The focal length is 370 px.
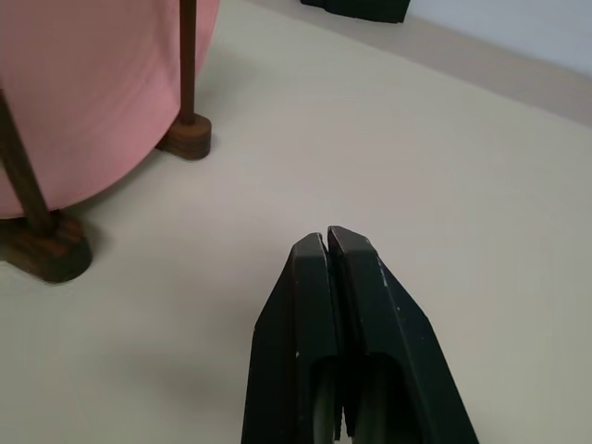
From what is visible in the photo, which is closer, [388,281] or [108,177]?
[388,281]

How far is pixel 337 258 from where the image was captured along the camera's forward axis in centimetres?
7.8

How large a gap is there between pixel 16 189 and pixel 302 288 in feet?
0.412

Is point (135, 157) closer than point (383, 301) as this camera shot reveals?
No

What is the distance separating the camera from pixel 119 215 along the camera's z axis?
0.572ft

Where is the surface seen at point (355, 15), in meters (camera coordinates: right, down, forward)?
(0.080, -0.263, 0.453)

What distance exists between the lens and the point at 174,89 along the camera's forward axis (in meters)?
0.211

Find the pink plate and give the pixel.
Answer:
[82, 92]

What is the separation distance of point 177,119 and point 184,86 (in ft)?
0.075

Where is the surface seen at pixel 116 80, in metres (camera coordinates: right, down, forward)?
(-0.091, -0.075, 0.187)

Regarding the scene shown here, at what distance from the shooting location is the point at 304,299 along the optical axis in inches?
2.58

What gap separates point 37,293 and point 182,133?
0.106 meters

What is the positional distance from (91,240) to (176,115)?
87 millimetres

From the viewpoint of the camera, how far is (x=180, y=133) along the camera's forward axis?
20.4 centimetres

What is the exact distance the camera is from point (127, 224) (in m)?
0.172

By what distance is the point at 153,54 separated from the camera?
0.648 ft

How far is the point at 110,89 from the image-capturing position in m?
0.186
